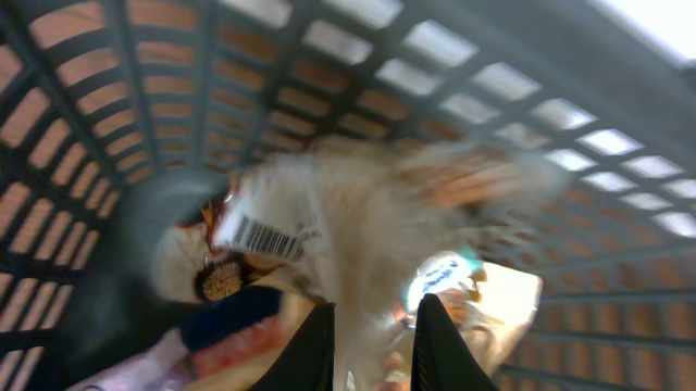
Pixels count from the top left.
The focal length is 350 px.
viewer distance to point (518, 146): 20 cm
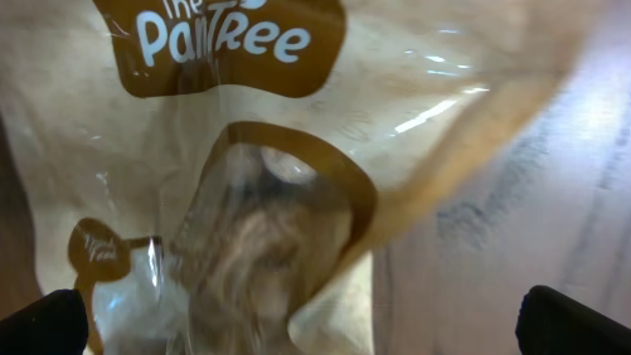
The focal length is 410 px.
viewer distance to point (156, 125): 12 cm
